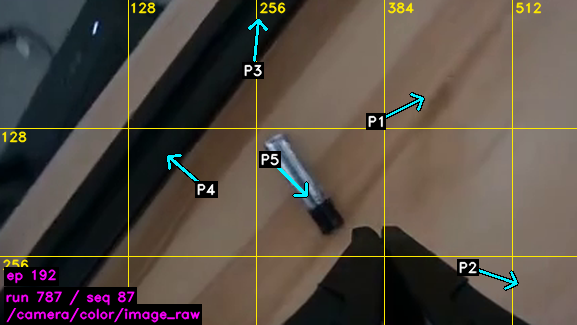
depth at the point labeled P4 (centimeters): 16.8
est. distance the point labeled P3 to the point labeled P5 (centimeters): 6.7
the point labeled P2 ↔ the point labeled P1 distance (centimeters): 8.4
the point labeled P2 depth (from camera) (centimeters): 16.6
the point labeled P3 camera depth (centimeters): 16.0
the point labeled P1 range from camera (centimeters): 16.8
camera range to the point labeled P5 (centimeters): 17.0
